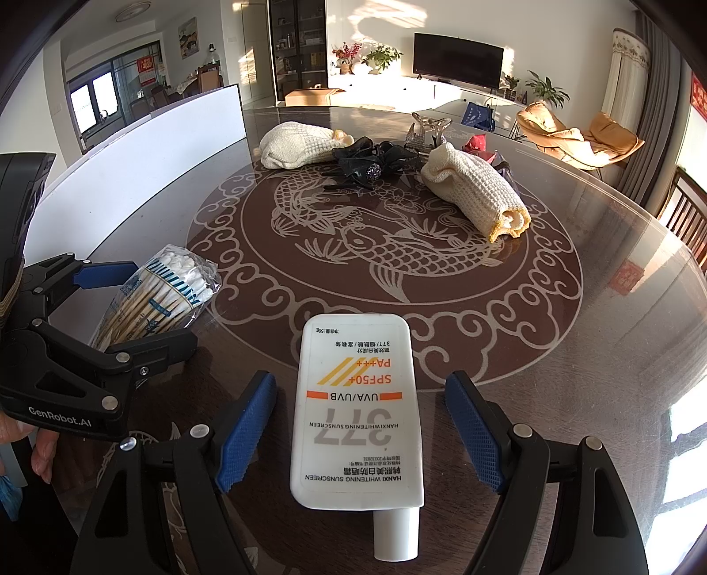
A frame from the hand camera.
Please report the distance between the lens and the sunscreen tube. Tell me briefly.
Maybe 9.5 centimetres.
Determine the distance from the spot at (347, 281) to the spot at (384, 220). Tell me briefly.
Somewhere around 6.5 centimetres.
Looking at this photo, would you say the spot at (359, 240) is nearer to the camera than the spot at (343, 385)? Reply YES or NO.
NO
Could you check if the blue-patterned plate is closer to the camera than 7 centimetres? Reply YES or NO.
I can't answer that: there isn't a blue-patterned plate in the photo.
